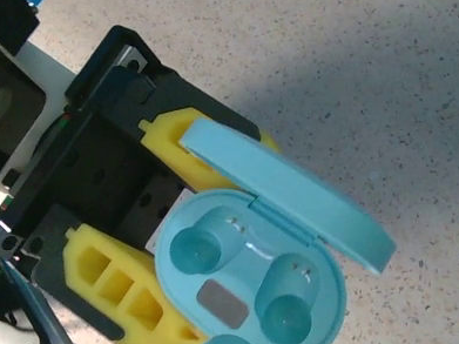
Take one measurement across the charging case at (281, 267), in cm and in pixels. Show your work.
Actual size ≈ 5.5 cm
Opposite edges: (178, 205), (344, 305)
Size in pixels = √((344 - 178)² + (305 - 205)²) = 194 px
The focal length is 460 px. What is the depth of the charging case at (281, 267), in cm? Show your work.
Distance = focal length · actual size / size in pixels = 460 · 5.5 / 194 = 13.0 cm
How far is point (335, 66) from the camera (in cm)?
37.8
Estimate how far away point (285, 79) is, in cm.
39.4
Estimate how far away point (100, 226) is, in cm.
18.1
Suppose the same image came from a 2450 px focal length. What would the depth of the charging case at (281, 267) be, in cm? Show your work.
Distance = focal length · actual size / size in pixels = 2450 · 5.5 / 194 = 69.5 cm
